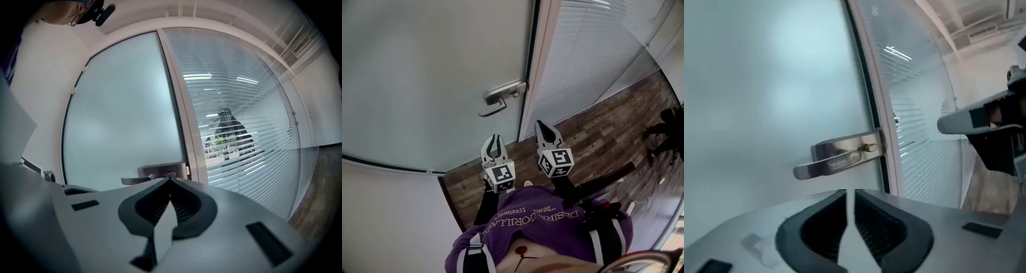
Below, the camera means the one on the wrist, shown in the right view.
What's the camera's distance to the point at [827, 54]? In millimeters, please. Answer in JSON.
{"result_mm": 261}
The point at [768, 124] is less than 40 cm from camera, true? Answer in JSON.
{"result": true}
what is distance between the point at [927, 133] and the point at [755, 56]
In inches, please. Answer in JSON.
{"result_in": 27.0}
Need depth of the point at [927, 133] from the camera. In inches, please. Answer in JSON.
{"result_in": 22.3}
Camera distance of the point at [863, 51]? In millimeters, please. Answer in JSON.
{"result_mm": 314}
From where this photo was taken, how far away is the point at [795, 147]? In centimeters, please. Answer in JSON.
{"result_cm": 21.2}
